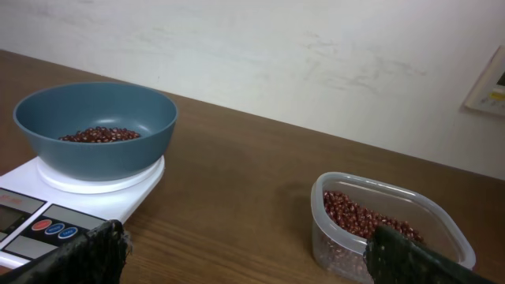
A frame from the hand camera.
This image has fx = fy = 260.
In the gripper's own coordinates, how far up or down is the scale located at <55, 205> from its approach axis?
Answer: down: 0.104 m
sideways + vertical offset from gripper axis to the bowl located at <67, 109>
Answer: left: 0.247 m and down: 0.031 m
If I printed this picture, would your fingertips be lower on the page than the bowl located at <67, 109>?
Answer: yes
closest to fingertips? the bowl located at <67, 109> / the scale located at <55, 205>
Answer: the scale
